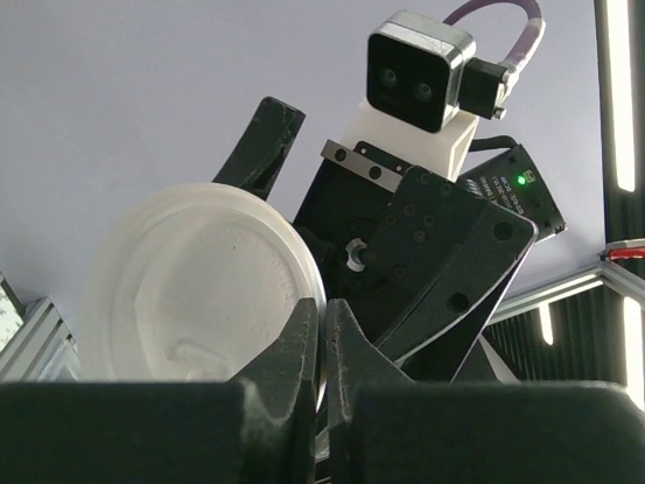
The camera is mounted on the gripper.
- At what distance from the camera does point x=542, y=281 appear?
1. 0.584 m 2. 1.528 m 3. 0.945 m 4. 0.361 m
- 3
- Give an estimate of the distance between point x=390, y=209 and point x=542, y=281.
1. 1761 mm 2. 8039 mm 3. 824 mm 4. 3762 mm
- 3
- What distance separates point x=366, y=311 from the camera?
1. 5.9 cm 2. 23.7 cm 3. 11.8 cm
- 2
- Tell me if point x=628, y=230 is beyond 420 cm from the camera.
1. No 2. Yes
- 1
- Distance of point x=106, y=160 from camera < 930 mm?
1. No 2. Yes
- 2
